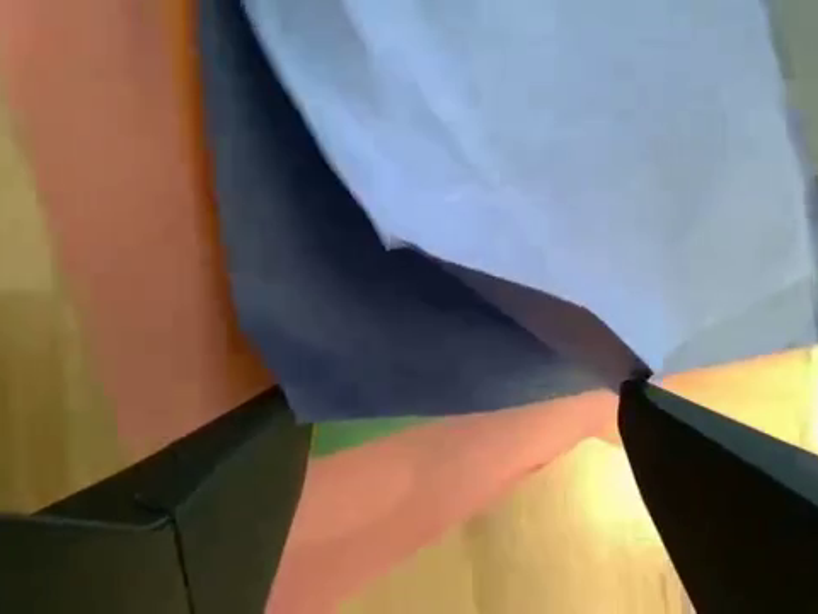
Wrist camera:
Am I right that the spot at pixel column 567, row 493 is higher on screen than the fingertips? No.
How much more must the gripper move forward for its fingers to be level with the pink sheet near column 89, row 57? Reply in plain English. The along-axis distance from the fingertips to the pink sheet near column 89, row 57 works out to 26 mm.
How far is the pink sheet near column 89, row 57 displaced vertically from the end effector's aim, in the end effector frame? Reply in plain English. In the tool frame, the up-or-down offset from the tool line to the pink sheet near column 89, row 57 is 65 mm up.
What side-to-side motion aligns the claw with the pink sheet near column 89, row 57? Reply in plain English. The TCP must translate sideways to align with the pink sheet near column 89, row 57, by 77 mm to the left.
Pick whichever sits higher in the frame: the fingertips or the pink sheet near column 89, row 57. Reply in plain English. The pink sheet near column 89, row 57 is higher in the frame.
